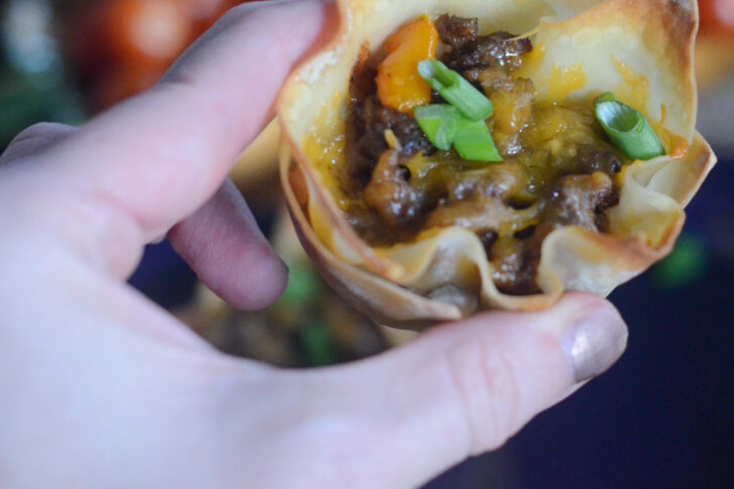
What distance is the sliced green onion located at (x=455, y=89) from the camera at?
160 millimetres
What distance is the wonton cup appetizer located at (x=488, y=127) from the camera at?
166 millimetres
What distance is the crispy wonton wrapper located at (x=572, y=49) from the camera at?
174 millimetres
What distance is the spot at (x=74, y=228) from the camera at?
139 millimetres
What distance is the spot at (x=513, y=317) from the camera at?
150 millimetres
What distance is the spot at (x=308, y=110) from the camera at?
160 millimetres
